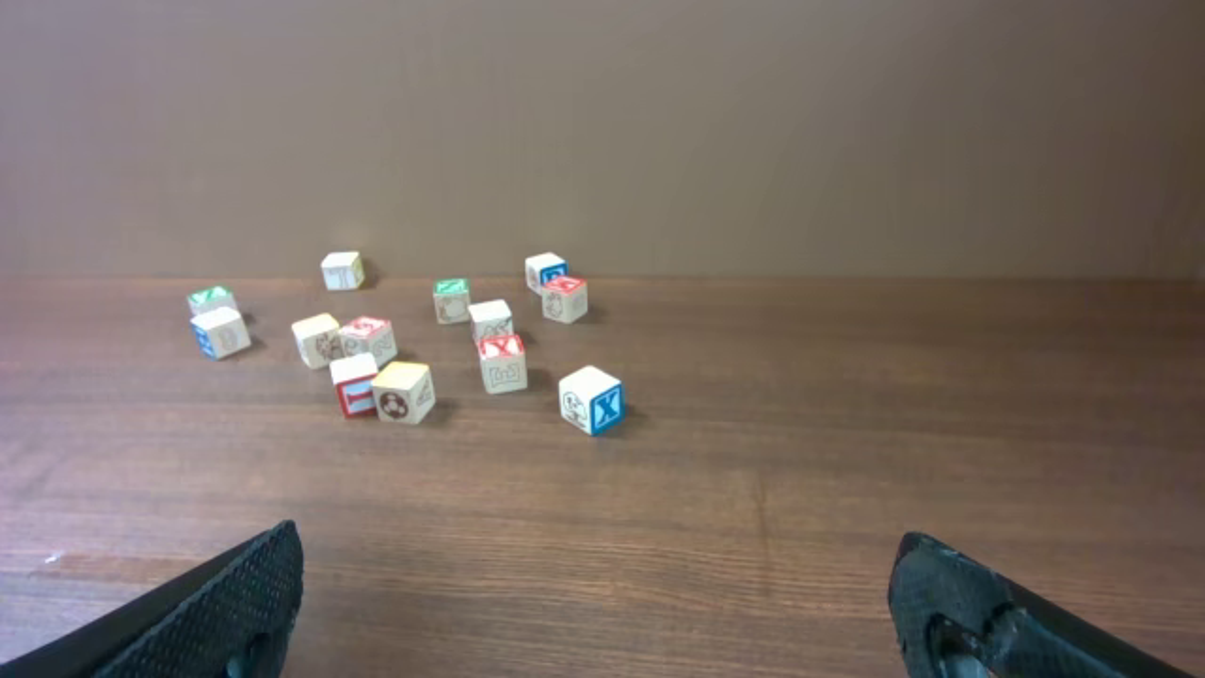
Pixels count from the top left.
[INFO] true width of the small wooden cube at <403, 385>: 40 millimeters.
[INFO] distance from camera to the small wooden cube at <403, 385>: 413 millimeters.
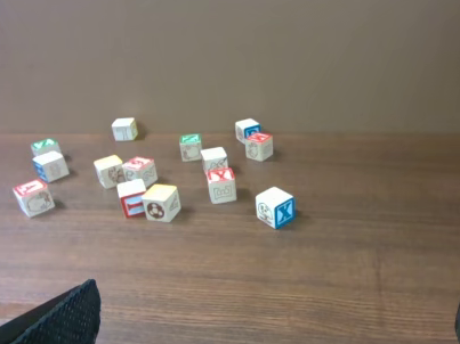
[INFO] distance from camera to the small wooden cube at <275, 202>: 395 millimeters.
